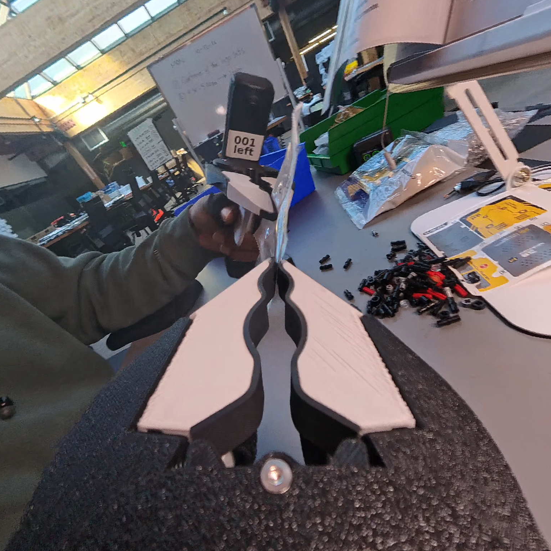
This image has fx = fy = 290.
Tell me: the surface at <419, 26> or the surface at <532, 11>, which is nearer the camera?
the surface at <532, 11>
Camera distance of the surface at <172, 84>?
2.289 meters
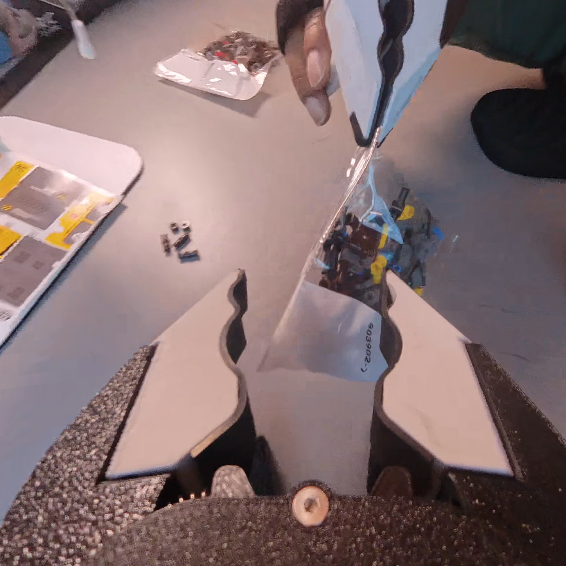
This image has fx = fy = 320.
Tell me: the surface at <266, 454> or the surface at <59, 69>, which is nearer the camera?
the surface at <266, 454>
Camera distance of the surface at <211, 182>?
0.311 meters
